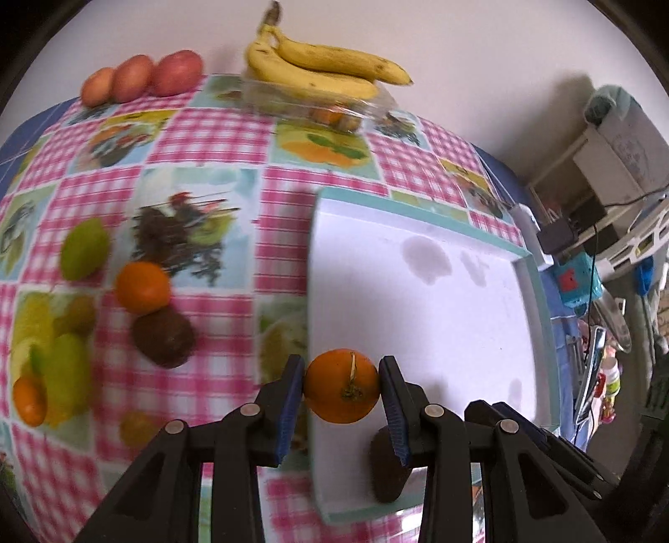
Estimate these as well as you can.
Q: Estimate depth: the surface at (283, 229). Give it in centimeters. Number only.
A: 19.4
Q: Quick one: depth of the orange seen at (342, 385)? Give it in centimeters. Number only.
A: 10.1
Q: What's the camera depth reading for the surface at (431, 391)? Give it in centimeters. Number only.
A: 18.2
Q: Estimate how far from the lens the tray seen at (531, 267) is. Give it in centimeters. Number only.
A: 27.0
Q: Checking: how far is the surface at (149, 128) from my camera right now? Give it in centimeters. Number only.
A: 18.1
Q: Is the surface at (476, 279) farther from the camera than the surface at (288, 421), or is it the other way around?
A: surface at (476, 279)
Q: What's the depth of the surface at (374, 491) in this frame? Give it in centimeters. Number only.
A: 13.5
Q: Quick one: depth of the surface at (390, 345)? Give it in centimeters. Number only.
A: 18.4
